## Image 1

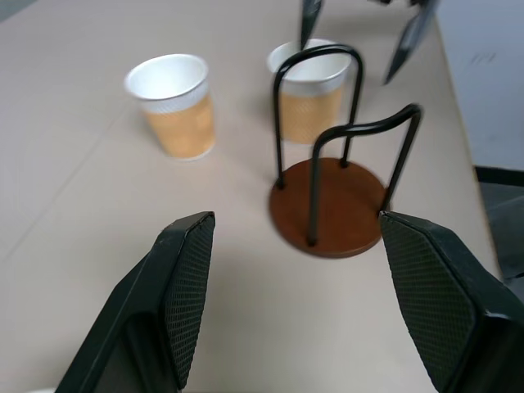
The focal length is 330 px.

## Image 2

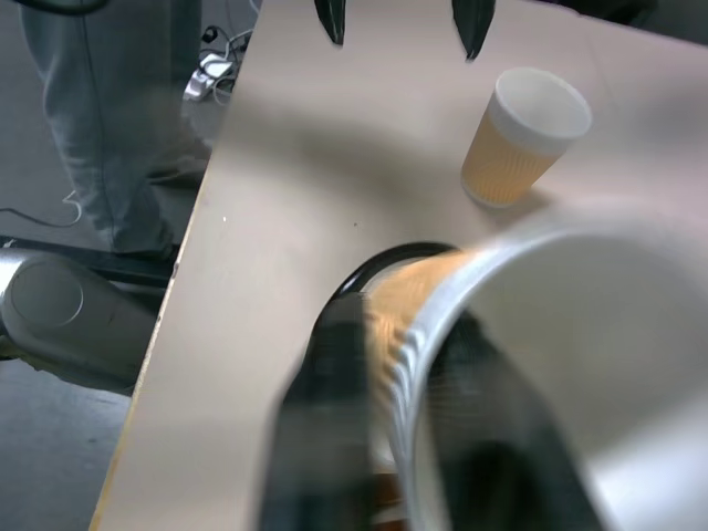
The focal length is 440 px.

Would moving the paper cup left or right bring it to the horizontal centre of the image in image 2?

left

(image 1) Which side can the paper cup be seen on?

left

